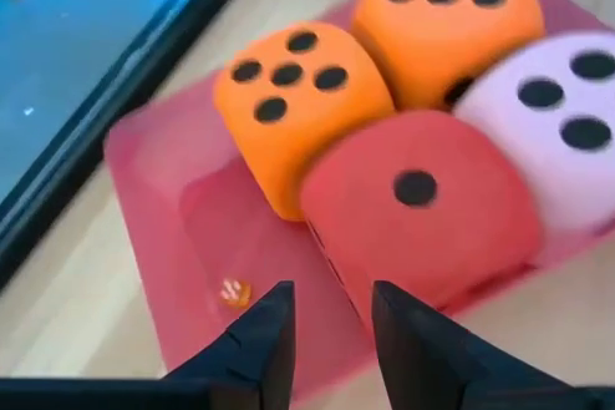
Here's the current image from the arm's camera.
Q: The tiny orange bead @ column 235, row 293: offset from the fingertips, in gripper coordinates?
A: Left: 1.8 inches, down: 2.7 inches and forward: 4.9 inches.
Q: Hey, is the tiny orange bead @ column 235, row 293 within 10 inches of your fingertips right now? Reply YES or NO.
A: YES.
